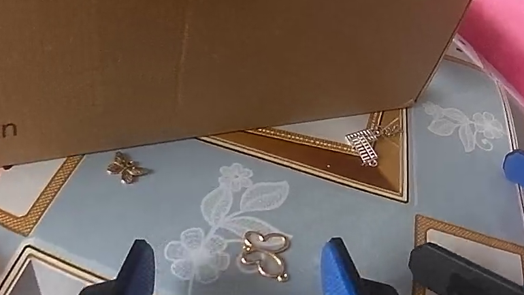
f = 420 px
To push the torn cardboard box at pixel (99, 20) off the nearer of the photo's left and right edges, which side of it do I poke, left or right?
right

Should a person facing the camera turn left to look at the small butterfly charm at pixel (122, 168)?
no

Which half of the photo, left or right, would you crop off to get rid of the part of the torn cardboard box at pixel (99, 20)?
left

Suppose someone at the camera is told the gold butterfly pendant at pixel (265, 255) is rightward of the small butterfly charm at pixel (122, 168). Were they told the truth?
yes

